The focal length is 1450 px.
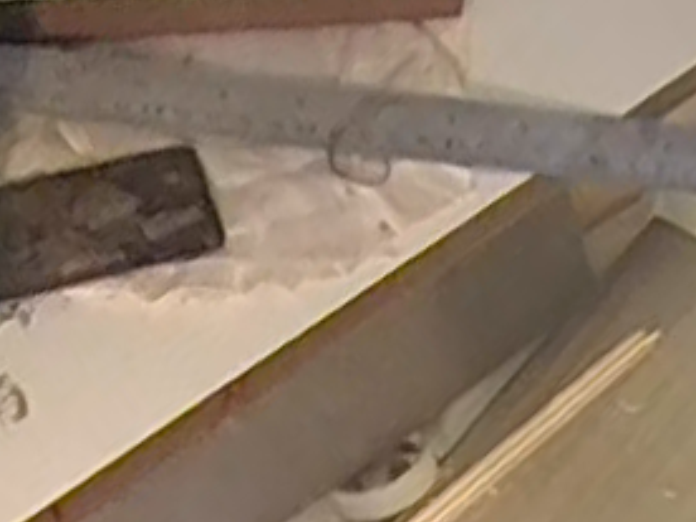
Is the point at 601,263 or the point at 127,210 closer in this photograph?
the point at 127,210

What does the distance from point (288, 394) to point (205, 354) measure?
63.9cm

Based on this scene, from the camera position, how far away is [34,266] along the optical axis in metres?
0.442

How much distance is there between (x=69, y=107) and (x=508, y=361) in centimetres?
72.8

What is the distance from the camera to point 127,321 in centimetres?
43.3

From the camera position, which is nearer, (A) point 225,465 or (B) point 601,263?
(A) point 225,465

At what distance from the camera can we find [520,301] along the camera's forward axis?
1147mm

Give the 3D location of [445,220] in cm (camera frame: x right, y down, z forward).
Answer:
(3.1, -1.3, 46.9)

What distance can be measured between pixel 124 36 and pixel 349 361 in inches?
24.36

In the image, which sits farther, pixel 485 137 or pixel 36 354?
pixel 485 137

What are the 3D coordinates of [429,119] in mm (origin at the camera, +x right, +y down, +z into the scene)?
(27, -47, 482)

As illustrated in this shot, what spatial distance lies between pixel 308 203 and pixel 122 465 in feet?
0.340

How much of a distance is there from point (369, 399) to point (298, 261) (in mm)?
652

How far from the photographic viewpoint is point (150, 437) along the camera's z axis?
417mm

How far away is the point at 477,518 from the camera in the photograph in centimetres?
105.0

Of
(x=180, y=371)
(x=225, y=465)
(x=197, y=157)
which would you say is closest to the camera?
(x=180, y=371)

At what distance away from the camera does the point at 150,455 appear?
0.422 metres

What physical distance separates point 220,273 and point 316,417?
2.105ft

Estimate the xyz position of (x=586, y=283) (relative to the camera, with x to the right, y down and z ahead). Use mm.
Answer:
(193, 18, 1167)

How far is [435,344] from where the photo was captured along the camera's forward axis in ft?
3.657

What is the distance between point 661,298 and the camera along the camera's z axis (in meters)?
1.168

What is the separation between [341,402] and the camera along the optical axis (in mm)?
1083

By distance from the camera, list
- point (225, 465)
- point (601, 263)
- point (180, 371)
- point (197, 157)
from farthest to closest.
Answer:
point (601, 263) > point (225, 465) > point (197, 157) > point (180, 371)
